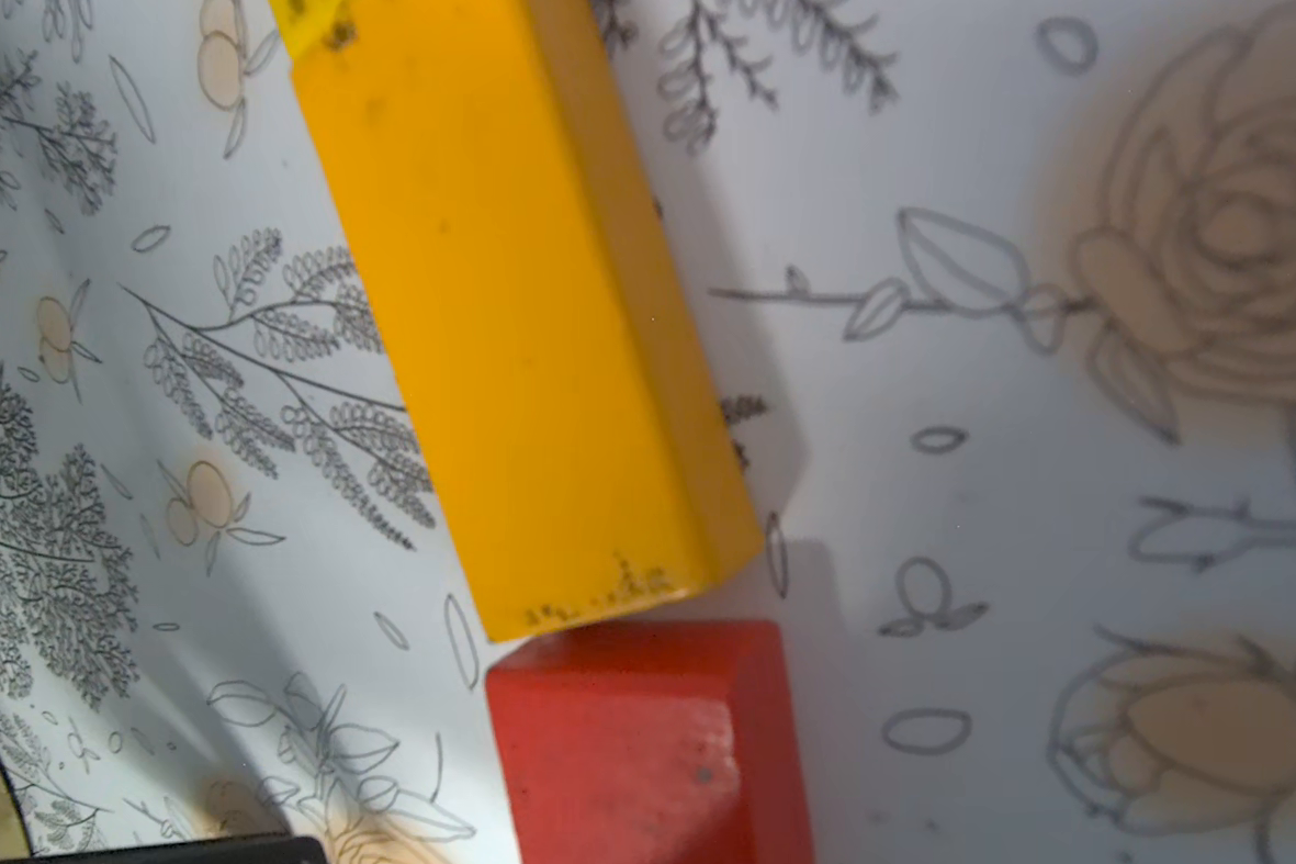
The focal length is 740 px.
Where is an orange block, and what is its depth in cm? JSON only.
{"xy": [518, 269], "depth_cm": 7.1}
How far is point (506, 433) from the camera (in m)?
0.075
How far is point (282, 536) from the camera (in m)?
0.121
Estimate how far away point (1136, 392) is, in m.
0.062
